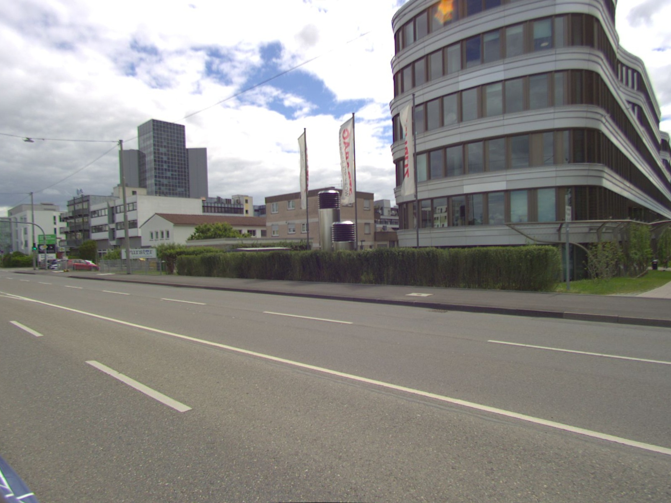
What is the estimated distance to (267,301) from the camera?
13.8m

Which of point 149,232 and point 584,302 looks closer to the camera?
point 584,302

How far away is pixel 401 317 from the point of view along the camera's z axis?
9.89 meters

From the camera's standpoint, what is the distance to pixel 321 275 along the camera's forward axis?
64.0 feet

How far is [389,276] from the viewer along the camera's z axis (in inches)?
674

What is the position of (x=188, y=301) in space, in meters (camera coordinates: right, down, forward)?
(-5.13, 1.69, 14.43)

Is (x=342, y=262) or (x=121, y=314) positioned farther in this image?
(x=342, y=262)

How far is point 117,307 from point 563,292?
43.7 ft

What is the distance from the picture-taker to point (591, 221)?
25129 mm

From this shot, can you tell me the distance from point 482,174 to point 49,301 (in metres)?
25.1

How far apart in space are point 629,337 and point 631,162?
40.1 m

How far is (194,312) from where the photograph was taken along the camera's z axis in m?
11.1

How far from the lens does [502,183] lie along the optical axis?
2770cm

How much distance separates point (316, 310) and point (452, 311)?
3526 mm

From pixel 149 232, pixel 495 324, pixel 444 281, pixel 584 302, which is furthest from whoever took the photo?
pixel 149 232

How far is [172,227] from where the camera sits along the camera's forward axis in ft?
202

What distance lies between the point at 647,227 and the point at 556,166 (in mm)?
11940

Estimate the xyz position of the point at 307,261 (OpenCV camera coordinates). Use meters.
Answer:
(-1.35, 0.46, 19.86)

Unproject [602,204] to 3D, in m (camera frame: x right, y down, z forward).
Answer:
(17.38, -2.96, 27.79)

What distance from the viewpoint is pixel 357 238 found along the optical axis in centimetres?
1972

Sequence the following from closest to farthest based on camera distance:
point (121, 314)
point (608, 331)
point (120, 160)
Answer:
point (608, 331) < point (121, 314) < point (120, 160)

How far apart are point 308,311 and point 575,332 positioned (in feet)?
19.9

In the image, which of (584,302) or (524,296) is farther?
(524,296)
